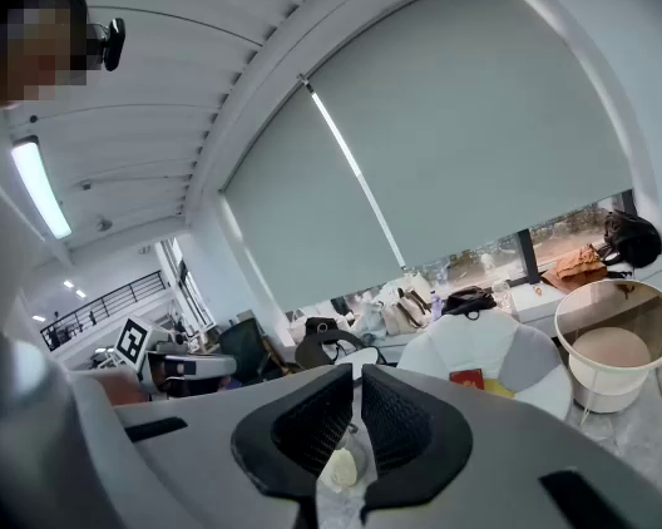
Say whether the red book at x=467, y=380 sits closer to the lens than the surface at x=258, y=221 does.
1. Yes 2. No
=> 1
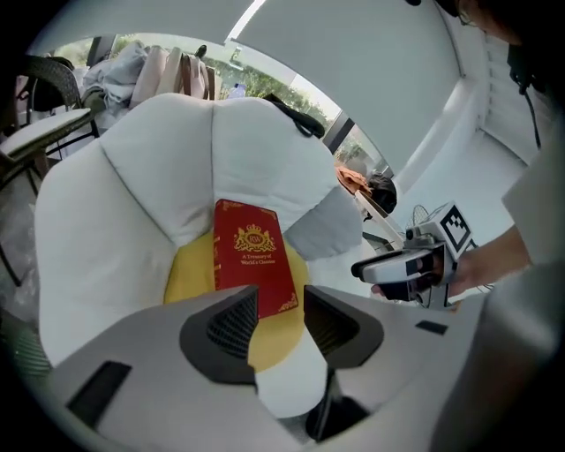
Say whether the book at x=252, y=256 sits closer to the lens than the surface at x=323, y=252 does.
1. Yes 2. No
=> 1
